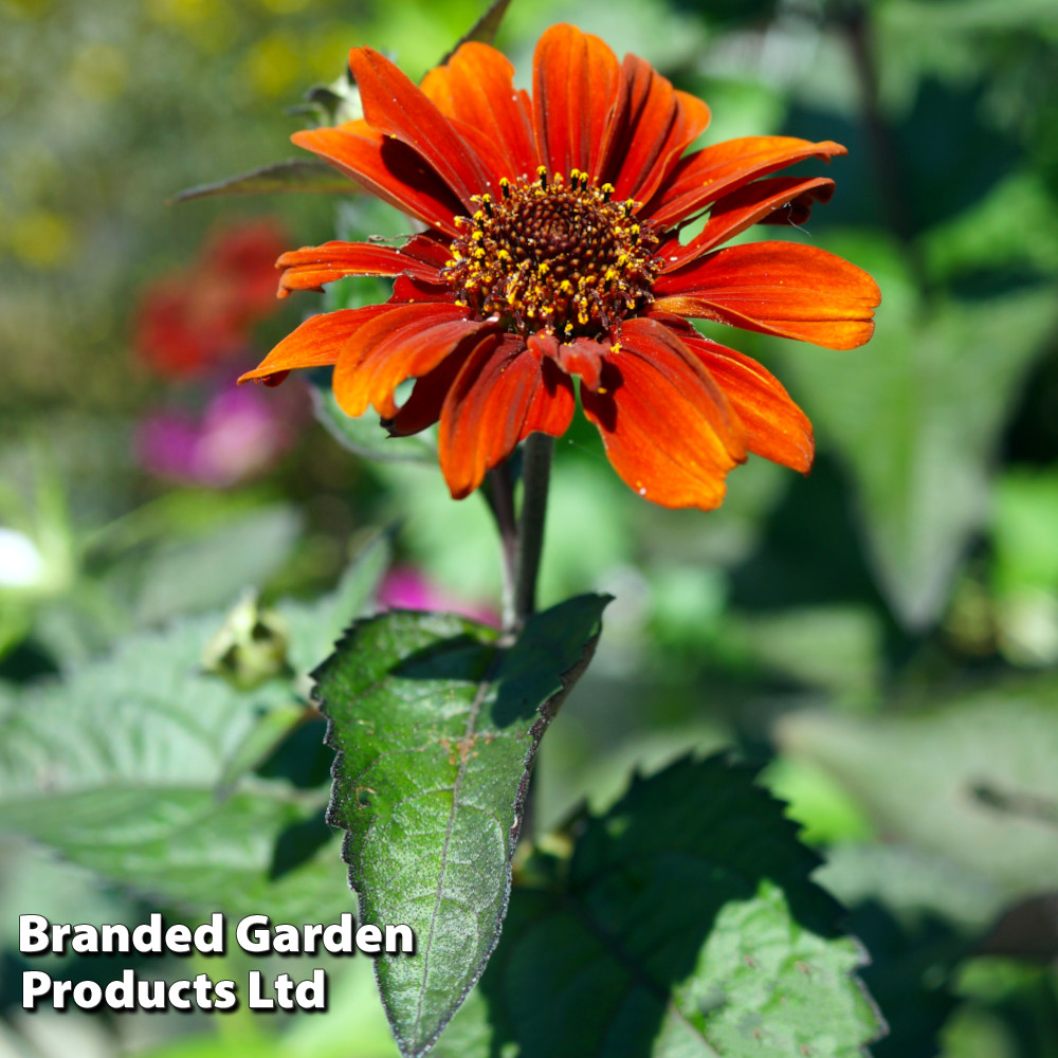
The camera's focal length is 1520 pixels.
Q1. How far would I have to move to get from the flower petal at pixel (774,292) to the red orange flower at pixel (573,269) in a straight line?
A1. approx 25 millimeters

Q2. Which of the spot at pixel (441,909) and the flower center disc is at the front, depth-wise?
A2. The spot at pixel (441,909) is closest.

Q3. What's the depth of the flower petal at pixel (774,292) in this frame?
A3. About 156 millimeters.

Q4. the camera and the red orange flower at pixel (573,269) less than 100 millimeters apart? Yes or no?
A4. No

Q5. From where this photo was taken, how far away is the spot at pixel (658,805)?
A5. The depth is 179 millimeters.

